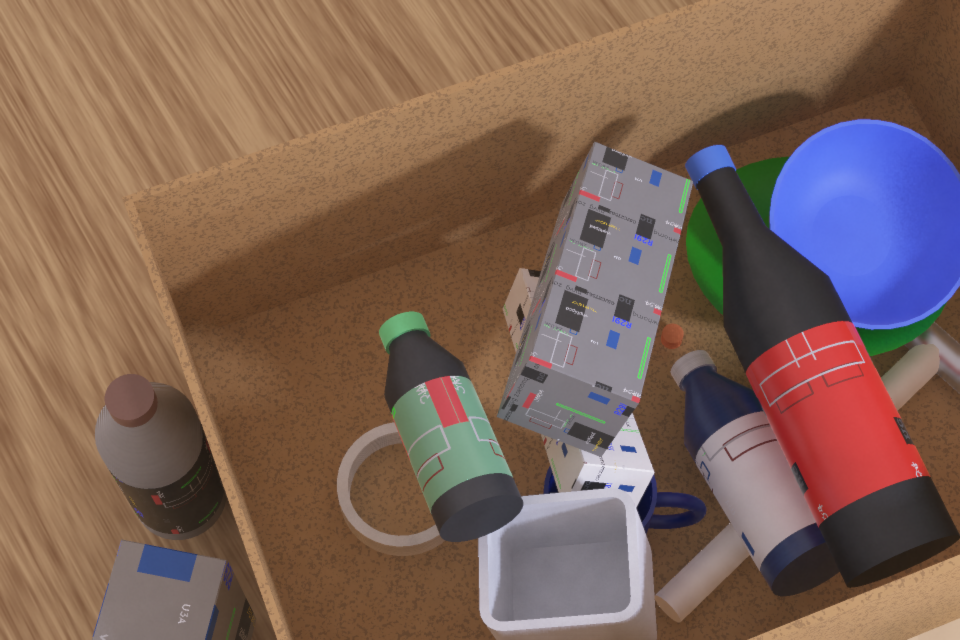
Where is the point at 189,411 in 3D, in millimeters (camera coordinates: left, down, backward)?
(185, 58, -1091)

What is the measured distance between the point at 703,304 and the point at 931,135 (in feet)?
0.766

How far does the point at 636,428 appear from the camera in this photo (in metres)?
1.095

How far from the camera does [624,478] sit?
41.94 inches

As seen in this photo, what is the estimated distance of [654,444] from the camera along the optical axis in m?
1.230

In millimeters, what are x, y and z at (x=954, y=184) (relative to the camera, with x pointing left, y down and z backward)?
(-338, -97, -1221)

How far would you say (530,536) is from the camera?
1.094m

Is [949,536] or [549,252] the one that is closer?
[949,536]

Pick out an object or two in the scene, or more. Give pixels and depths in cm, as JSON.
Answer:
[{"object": "cap", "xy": [672, 336], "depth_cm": 125.1}, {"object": "bin", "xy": [569, 570], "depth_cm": 110.2}]

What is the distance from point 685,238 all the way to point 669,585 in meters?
0.276

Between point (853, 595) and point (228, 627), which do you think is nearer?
point (228, 627)

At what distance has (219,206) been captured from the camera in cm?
110.9

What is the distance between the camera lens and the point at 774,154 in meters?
1.325

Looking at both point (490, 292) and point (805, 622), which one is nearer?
point (805, 622)

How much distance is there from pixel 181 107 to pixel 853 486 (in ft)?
2.011

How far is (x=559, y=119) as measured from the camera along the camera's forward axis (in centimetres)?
118.2

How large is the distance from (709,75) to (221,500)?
0.455 m

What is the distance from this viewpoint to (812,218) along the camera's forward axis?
1.243 m
